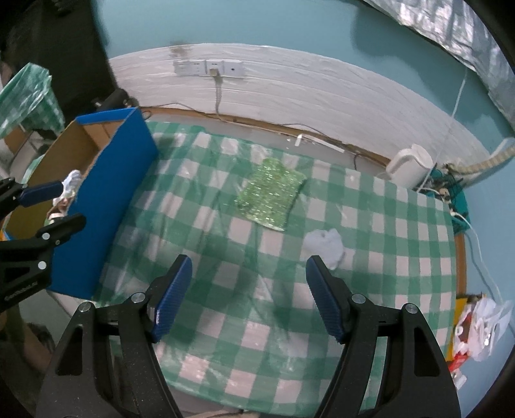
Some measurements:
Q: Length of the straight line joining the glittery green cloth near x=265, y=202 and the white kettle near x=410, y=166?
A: About 658 mm
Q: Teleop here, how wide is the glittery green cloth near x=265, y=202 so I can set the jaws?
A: About 74 mm
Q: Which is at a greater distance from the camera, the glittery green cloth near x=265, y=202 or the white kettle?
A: The white kettle
